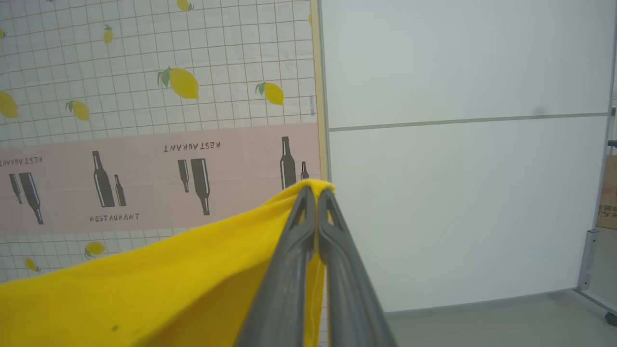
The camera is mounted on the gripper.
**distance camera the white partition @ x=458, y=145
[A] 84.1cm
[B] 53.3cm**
[A] 84.1cm

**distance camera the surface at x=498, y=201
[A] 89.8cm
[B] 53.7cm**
[A] 89.8cm

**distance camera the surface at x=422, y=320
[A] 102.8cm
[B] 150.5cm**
[A] 102.8cm

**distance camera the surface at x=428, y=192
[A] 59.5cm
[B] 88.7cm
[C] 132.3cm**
[B] 88.7cm

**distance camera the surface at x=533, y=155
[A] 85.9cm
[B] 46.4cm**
[A] 85.9cm

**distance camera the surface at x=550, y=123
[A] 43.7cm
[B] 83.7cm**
[B] 83.7cm

